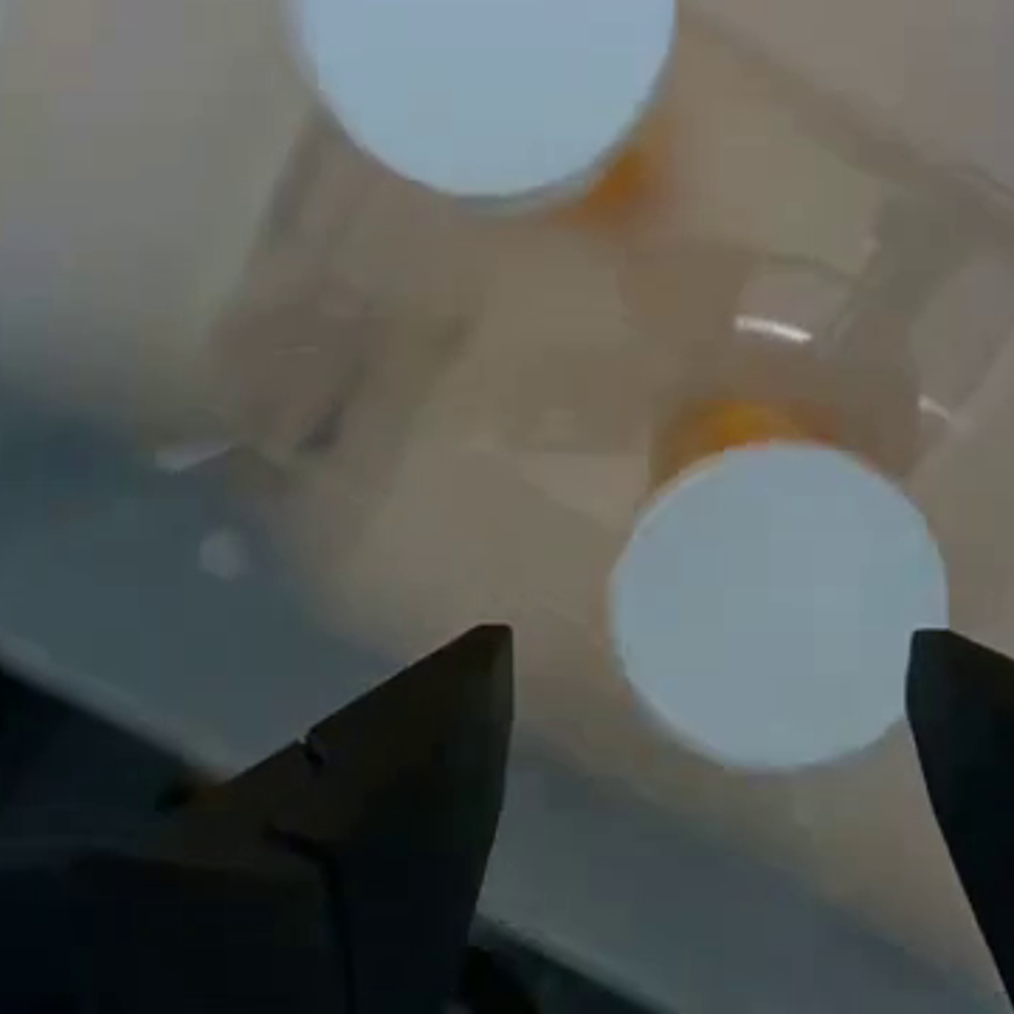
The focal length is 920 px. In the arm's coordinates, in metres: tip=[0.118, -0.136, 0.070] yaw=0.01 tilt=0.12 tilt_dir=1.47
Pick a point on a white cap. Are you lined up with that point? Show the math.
White cap: at (781, 573)
Spot straight below the gripper: (722, 662)
Offset right in the image ≈ 0.007 m
Offset up in the image ≈ 0.012 m
Image right, in the arm's axes = (cos(yaw), sin(yaw)) = (cos(0.01), sin(0.01)) = (1.000, 0.010)
Image up, in the arm's axes = (-sin(yaw), cos(yaw)) = (-0.010, 1.000)
Move = offset right × image right + offset up × image up = 0.007 × (1.000, 0.010) + 0.012 × (-0.010, 1.000) = (0.007, 0.012) m
Goal = tip + move = (0.118, -0.136) + (0.007, 0.012) = (0.125, -0.124) m
Length of the move = √(0.007² + 0.012²) = 0.014 m
Lined up (within 0.02 m)? 0.014 < 0.02, so yes
